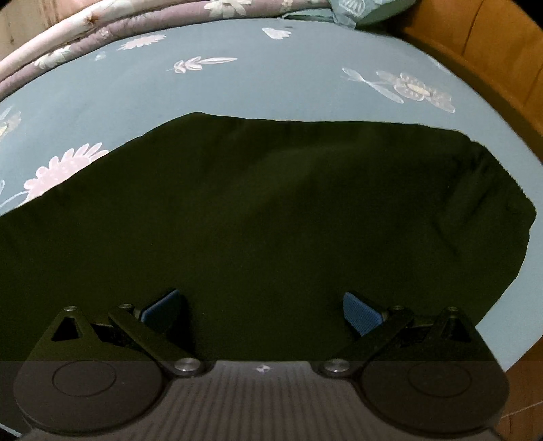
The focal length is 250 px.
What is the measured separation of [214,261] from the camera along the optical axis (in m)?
0.162

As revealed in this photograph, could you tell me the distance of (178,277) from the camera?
6.15 inches

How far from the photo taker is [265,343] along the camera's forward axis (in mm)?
137

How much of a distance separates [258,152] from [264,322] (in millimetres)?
136

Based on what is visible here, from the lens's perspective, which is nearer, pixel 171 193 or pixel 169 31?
pixel 171 193

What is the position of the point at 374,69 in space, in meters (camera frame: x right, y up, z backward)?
(0.219, 0.328, -0.390)

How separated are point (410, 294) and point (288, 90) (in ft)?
0.962

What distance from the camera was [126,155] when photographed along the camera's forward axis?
0.665 ft

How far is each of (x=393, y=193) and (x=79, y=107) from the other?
486mm

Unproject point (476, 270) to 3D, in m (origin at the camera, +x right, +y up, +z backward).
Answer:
(0.173, -0.029, -0.150)

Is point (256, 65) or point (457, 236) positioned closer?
point (457, 236)

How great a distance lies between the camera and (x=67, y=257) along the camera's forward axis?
0.160 metres

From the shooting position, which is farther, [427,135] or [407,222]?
[427,135]

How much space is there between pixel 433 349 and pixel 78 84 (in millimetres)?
691

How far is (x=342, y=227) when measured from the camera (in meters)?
0.173

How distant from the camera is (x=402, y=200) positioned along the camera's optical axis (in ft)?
0.593

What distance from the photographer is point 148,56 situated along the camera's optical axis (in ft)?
1.415

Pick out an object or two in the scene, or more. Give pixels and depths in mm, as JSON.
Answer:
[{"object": "black garment", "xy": [271, 210], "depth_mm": 179}, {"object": "blue flower-print bedsheet", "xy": [237, 88], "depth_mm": 307}]
